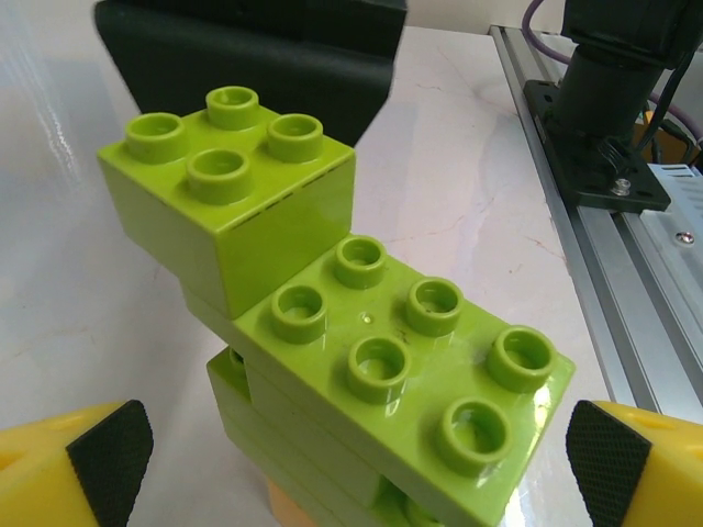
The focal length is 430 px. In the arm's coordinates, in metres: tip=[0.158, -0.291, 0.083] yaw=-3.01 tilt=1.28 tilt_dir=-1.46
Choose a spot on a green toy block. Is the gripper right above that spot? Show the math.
Green toy block: pixel (374, 352)
Going straight down, the gripper lands at: (359, 423)
Offset right in the image ≈ 0.000 m
Offset up in the image ≈ -0.006 m, after correcting for the viewing angle (in raw pixels, the point is above the landing spot)
Image right, in the arm's axes = (cos(yaw), sin(yaw)) = (cos(-3.01), sin(-3.01)) = (-0.991, -0.131)
Image up, in the arm's axes = (-sin(yaw), cos(yaw)) = (0.131, -0.991)
Move = offset right × image right + offset up × image up = 0.000 × (-0.991, -0.131) + (-0.006) × (0.131, -0.991) = (-0.001, 0.006) m
Target = tip + move = (0.158, -0.291) + (-0.001, 0.006) = (0.157, -0.285) m
Length of the move = √((-0.001)² + 0.006²) = 0.006 m
Lined up (within 0.02 m)? 0.006 < 0.02, so yes
